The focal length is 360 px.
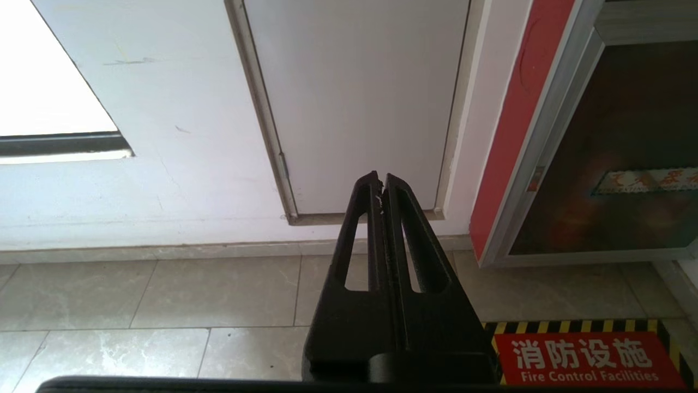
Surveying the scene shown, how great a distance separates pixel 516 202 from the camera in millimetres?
951

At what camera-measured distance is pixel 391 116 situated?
101.9 centimetres

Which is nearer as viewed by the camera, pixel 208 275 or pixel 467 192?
pixel 467 192

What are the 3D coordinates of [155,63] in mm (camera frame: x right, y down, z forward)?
(-476, -329, 867)

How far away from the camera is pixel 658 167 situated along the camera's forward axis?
86.5 centimetres

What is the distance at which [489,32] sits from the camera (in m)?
0.814

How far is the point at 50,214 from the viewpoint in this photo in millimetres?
1295

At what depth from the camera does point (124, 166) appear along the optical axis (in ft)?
3.669

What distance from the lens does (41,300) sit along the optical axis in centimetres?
138.9

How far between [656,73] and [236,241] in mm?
1336

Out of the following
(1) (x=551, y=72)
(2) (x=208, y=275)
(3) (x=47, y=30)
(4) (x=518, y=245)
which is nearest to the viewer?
(1) (x=551, y=72)

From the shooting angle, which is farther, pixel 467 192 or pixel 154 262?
pixel 154 262

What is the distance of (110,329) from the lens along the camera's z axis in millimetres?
1294

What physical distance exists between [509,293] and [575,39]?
36.05 inches

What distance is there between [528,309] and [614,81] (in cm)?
82.9

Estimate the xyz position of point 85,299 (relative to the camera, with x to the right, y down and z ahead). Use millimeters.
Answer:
(-1036, 402, 1377)

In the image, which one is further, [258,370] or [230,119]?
[258,370]

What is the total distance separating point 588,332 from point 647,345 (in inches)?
6.73

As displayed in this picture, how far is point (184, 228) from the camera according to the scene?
1351 millimetres

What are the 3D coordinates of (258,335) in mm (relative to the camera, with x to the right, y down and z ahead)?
(-320, 485, 1245)

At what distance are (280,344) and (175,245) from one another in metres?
0.600

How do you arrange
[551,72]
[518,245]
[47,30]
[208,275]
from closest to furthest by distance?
1. [551,72]
2. [47,30]
3. [518,245]
4. [208,275]

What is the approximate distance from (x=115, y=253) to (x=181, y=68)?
976 millimetres
